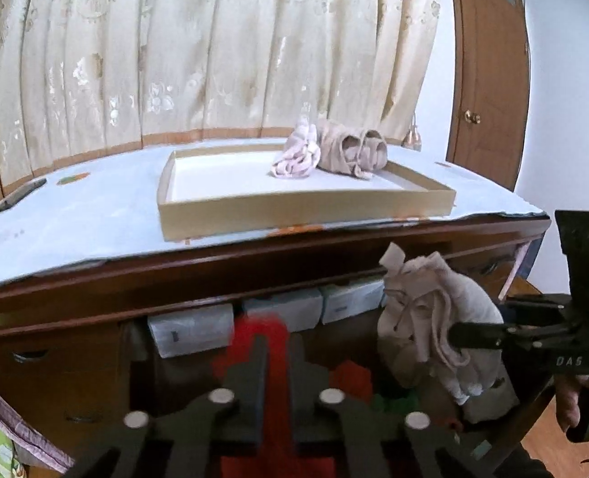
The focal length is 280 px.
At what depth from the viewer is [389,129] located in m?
0.86

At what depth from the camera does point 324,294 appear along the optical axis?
32.7 centimetres

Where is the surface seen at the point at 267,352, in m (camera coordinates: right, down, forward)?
(-0.011, 0.046, 0.106)

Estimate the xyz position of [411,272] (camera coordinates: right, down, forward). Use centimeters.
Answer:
(7.9, 2.1, 17.4)

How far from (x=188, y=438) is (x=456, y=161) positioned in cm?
139.5

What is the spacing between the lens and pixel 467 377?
0.549 feet

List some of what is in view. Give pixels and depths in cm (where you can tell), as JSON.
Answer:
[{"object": "shallow cardboard tray", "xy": [308, 207], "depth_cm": 22.1}, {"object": "red garment", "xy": [273, 339]}]

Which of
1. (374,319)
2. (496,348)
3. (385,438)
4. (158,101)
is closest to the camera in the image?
(385,438)

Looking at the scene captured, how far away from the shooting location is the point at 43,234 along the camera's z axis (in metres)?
0.20

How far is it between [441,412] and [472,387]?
94 millimetres

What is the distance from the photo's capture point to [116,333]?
8.53 inches

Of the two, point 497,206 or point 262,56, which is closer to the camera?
point 497,206

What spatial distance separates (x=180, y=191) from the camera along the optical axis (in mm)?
297

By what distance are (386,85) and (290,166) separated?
0.65 metres

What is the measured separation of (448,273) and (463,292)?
0.061ft

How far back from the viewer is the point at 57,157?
514 millimetres

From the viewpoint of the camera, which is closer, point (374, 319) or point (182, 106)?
point (374, 319)

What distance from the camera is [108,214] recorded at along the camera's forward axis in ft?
0.79
